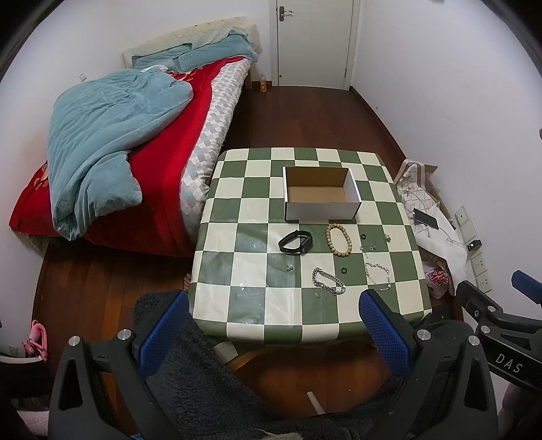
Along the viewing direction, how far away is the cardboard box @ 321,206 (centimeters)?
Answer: 46.1 centimeters.
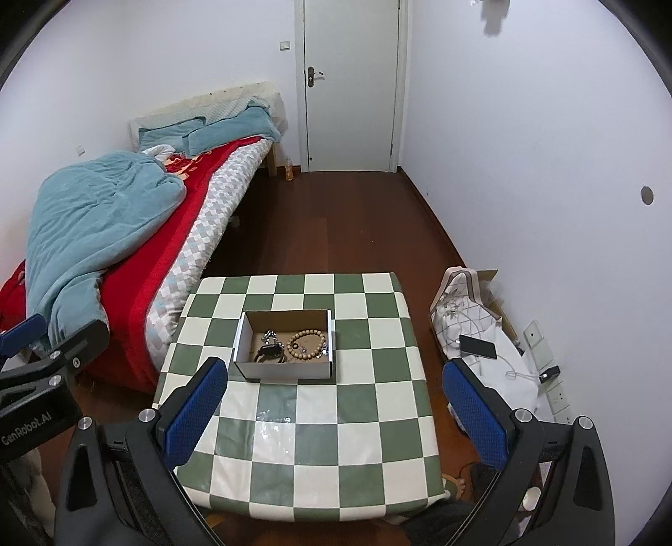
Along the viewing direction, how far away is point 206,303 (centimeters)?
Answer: 61.0 centimeters.
